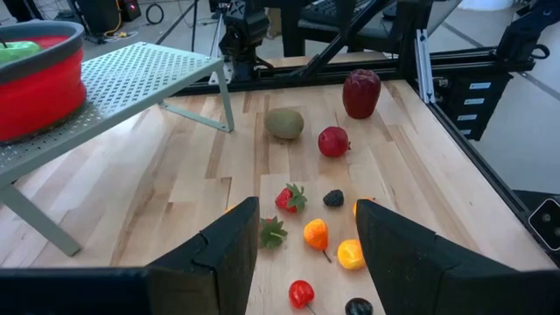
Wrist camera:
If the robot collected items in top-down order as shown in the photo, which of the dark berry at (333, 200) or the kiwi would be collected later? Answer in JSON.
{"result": "the dark berry"}

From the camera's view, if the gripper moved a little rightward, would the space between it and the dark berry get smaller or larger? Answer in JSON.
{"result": "smaller"}

